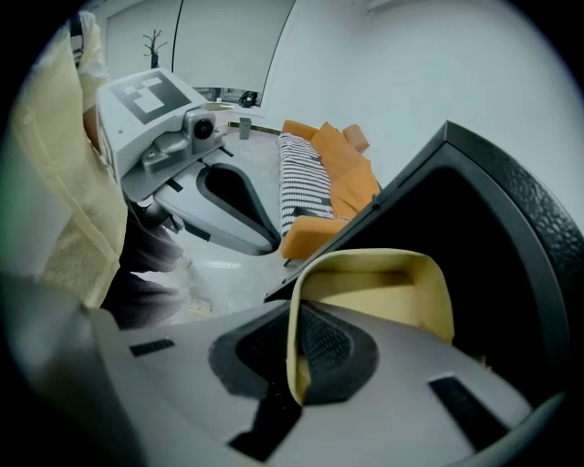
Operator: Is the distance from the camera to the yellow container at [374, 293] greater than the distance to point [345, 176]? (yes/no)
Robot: No
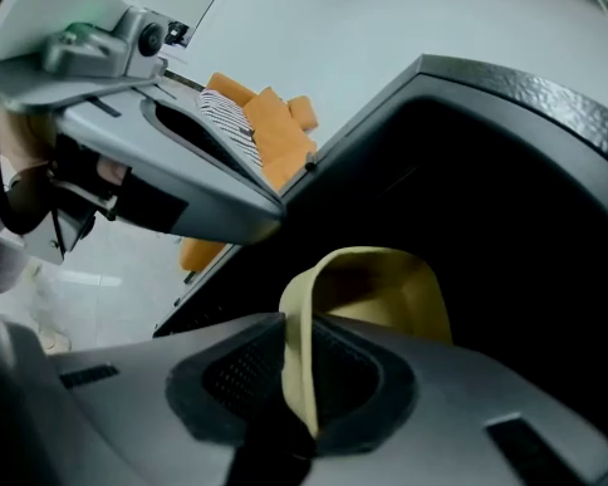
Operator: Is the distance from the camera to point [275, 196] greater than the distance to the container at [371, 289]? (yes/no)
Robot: No
